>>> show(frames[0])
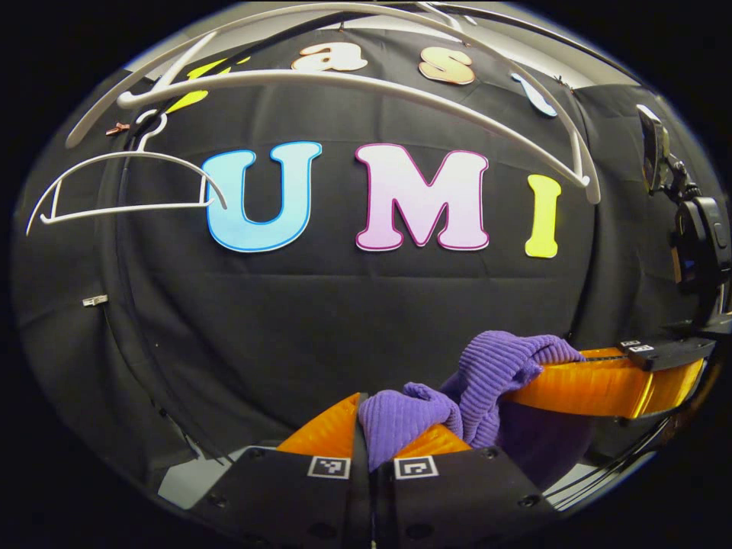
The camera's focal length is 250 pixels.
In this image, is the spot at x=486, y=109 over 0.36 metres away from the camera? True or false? true
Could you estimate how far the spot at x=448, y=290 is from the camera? ~0.57 metres
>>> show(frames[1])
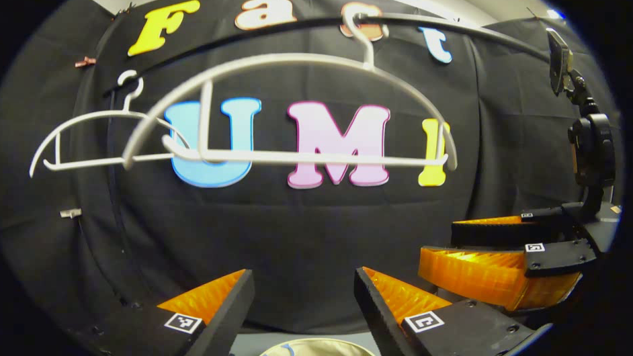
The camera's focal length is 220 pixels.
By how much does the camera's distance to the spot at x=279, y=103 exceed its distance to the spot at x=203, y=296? ~0.53 metres
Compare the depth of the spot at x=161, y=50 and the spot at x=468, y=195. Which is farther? the spot at x=468, y=195
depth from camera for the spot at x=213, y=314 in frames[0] ~0.56 metres
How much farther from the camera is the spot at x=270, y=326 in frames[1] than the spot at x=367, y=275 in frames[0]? 0.12 metres
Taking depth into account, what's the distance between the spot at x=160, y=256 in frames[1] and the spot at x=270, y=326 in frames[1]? ~0.54 metres
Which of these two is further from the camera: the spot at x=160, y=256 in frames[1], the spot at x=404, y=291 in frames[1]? the spot at x=160, y=256 in frames[1]
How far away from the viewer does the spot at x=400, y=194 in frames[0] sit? ~0.53 metres
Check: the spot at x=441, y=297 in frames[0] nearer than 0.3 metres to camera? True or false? false
